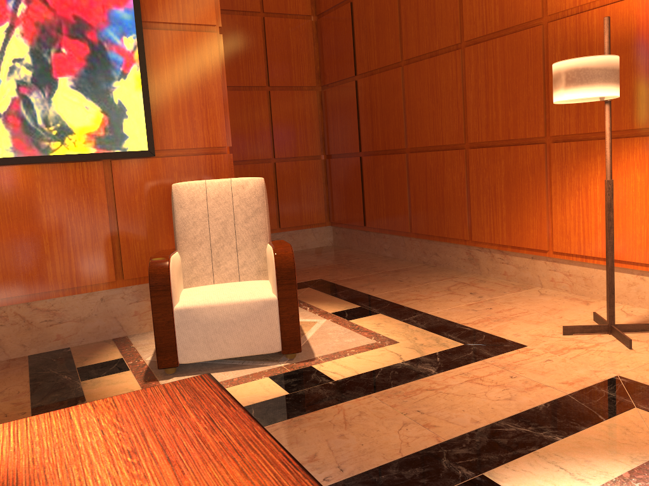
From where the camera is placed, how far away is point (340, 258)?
19.3 ft

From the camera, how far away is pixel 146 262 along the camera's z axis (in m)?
3.60

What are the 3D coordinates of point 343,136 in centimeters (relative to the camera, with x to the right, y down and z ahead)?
(21, -94, 623)

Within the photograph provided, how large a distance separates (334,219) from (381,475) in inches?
192

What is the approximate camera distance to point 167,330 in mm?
2814

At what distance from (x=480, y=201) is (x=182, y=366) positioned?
2674 mm

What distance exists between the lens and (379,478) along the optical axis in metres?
1.82

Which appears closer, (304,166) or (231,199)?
(231,199)

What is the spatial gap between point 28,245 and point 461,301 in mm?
2772

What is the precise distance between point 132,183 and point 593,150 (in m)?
2.92

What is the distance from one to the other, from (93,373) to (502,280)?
3024 millimetres

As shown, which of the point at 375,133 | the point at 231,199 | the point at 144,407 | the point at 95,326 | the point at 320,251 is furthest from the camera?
the point at 320,251

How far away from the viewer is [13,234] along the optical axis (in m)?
3.23

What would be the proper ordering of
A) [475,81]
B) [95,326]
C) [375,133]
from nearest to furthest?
[95,326] < [475,81] < [375,133]

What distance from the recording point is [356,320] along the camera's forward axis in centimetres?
360

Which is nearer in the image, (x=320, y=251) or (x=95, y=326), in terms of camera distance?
(x=95, y=326)

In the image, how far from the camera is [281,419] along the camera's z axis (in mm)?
2285

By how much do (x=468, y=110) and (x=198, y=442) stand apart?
3945 mm

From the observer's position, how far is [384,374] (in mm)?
2673

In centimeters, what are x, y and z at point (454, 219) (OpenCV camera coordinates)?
(111, -1, 479)

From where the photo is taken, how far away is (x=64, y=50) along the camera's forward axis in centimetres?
324

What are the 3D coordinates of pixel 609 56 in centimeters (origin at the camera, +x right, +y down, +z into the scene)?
(133, -77, 263)

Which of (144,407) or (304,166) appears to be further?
(304,166)
